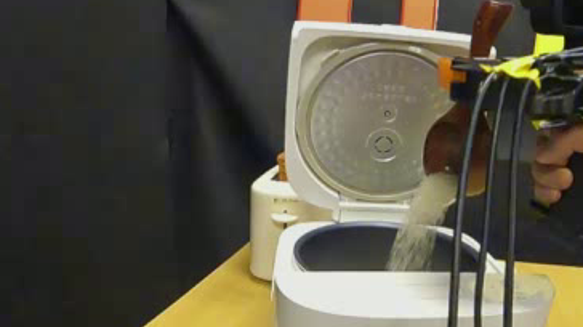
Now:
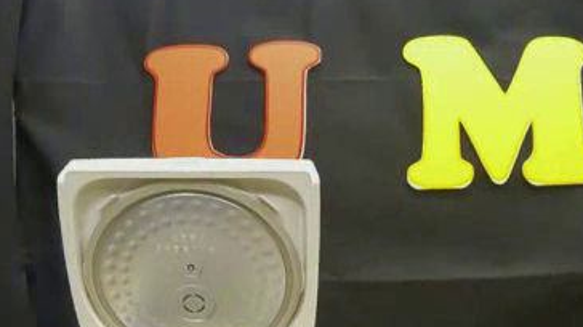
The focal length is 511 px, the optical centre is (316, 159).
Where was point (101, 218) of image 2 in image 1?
[321, 69]
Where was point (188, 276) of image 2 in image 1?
[381, 122]
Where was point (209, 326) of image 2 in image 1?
[392, 166]
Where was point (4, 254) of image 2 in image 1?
[150, 121]
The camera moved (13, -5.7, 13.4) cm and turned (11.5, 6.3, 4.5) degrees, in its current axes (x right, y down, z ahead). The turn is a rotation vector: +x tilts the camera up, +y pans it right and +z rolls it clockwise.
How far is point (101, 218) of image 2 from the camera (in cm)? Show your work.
Match in image 1: (321, 69)
Lens distortion: too large to triangulate
Depth by eye ≈ 42.1 cm
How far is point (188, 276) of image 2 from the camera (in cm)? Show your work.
Match in image 1: (381, 122)
Lens distortion: too large to triangulate
Depth by eye ≈ 45.2 cm
